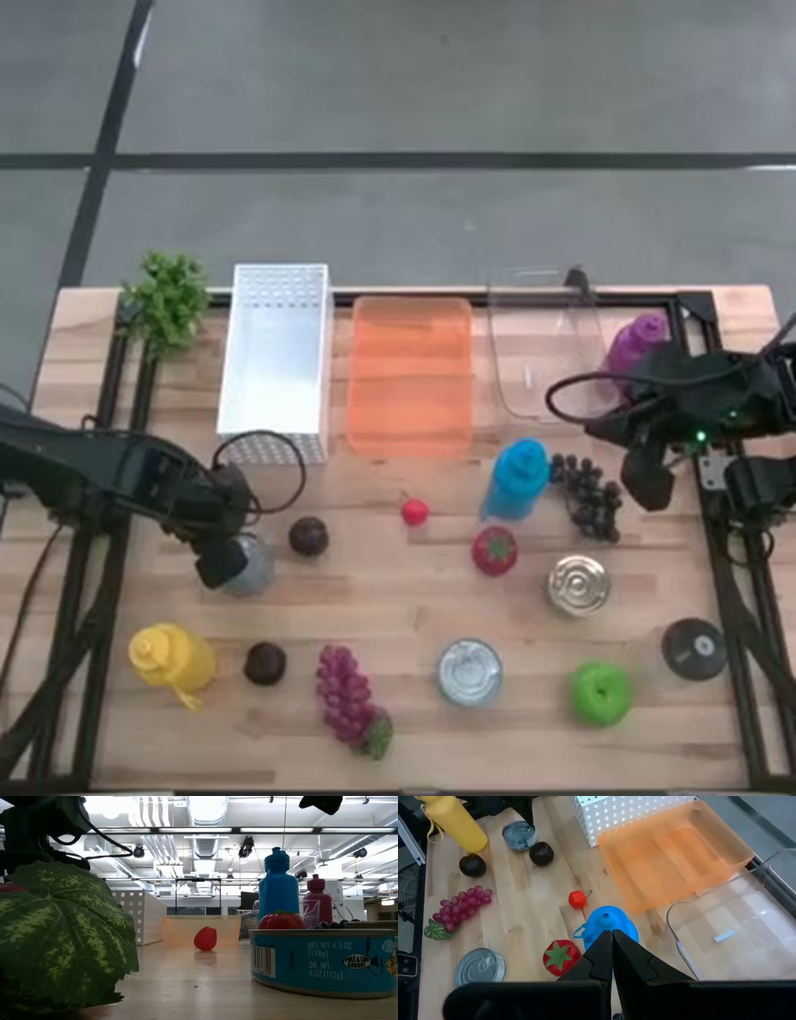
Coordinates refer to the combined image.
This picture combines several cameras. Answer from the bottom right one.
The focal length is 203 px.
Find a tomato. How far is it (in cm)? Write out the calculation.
Pixel: (560, 954)
Edges: (546, 968), (573, 943)
Size in the image = √((573 − 546)² + (968 − 943)²) = 37 px
Physical size ≈ 6.1 cm
Depth = focal length × physical size ÷ size in the image = 203 × 6.1 ÷ 37 = 33.5 cm
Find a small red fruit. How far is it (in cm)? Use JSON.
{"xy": [577, 898], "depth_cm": 41.3}
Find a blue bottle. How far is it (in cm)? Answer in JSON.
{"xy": [606, 923], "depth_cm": 20.7}
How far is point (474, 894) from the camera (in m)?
0.449
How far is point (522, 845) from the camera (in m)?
0.522
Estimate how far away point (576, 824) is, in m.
0.559
